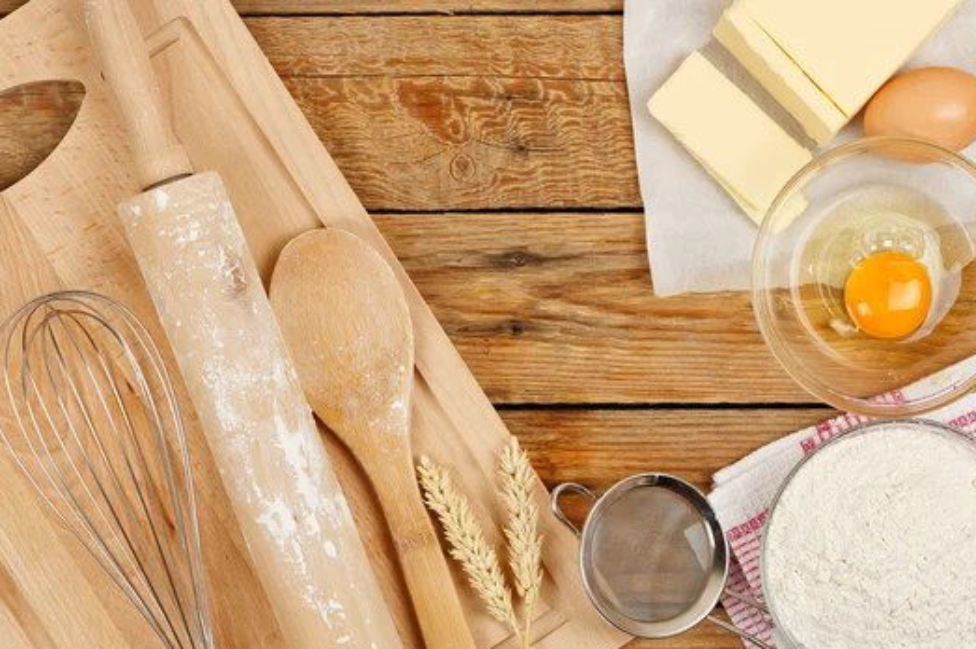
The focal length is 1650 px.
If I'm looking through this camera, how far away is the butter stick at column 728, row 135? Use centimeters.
74.2 cm
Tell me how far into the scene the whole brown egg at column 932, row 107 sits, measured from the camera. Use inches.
28.5 in
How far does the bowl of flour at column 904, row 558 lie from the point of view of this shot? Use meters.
0.723 m
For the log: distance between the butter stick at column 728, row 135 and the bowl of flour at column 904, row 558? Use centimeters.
20.4 cm
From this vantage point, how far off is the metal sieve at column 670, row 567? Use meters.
0.752 m
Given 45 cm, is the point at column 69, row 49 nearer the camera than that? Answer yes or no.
no
